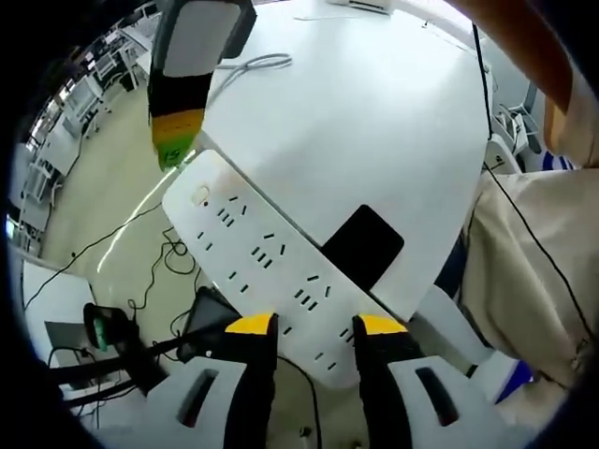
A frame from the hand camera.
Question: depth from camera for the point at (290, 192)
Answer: 16.0 cm

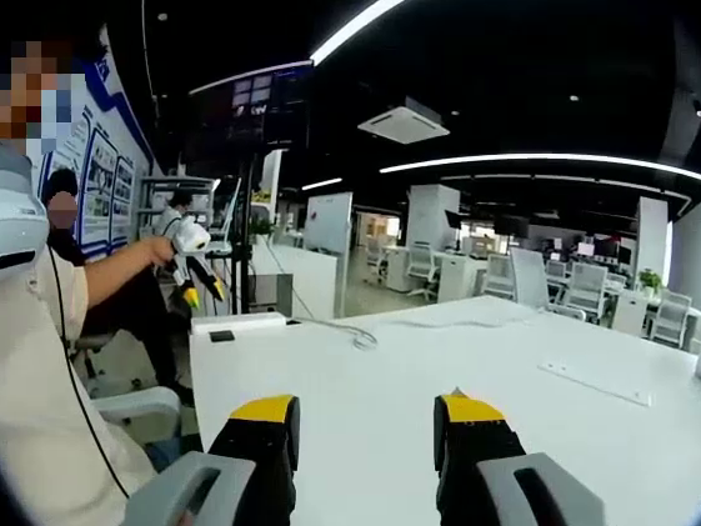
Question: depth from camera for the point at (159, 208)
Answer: 397.5 cm

